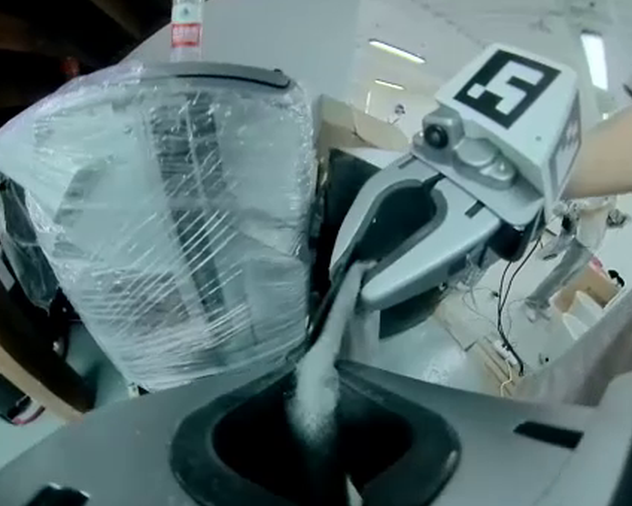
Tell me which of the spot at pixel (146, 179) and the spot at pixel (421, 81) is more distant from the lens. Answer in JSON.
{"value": "spot at pixel (421, 81)"}
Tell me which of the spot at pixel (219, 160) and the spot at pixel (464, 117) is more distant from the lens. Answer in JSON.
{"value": "spot at pixel (219, 160)"}
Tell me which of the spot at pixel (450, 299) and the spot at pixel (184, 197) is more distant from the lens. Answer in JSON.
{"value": "spot at pixel (450, 299)"}
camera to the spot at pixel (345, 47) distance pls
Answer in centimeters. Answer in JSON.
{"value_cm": 136.8}
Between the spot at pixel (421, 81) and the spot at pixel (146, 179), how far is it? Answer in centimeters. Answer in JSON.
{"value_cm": 515.7}
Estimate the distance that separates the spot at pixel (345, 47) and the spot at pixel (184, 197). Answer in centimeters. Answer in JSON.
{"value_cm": 186.1}
